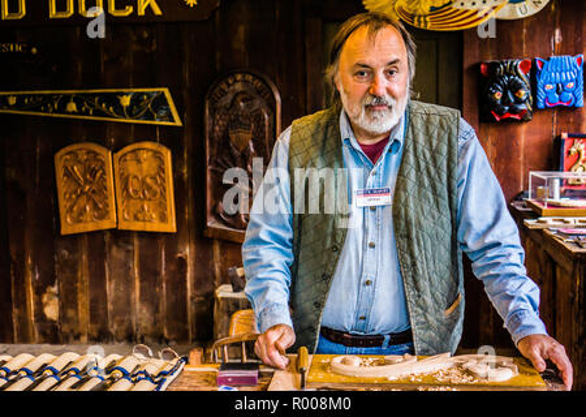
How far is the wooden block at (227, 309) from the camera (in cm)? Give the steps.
Endpoints: (226, 283), (226, 336)
True size ~ 34.9 cm
Size in pixels = 336 - 283 = 53 px
Focal length ~ 570 px
Distance = focal length * true size / size in pixels = 570 * 34.9 / 53 = 375.3 cm
